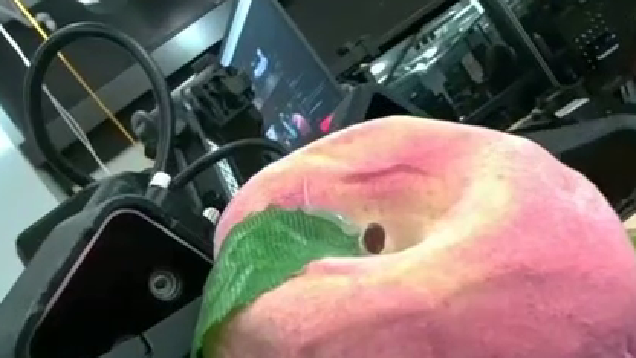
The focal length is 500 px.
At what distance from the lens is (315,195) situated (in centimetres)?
7.8

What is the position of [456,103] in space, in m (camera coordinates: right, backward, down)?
(0.974, -3.429, -0.529)

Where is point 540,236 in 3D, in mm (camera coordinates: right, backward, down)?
(30, -63, 8)

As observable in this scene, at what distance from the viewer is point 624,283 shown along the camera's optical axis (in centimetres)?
6.1

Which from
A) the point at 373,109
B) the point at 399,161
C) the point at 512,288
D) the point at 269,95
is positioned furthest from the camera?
the point at 269,95

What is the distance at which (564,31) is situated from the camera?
191.4 cm

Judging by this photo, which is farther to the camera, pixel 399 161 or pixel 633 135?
pixel 633 135

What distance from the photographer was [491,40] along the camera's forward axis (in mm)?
3373

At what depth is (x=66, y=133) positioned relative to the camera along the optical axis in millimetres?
3276

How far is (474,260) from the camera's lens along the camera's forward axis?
0.201 feet

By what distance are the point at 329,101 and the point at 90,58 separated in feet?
9.340

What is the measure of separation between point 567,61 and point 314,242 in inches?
87.34

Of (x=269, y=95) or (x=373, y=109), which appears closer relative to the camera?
(x=373, y=109)

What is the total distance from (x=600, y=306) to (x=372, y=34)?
11.406 ft

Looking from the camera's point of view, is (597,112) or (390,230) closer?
(390,230)

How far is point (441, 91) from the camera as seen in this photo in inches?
135.68

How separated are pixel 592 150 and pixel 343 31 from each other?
339.3 centimetres

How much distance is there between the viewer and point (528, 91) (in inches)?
129.66

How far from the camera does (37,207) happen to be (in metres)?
3.124

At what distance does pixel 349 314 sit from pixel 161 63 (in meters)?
3.472

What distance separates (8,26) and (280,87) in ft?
10.191

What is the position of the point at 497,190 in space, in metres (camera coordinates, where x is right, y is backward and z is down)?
(0.026, -0.071, 0.002)

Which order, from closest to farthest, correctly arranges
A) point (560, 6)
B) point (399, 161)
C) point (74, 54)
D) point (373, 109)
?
point (399, 161) → point (373, 109) → point (560, 6) → point (74, 54)
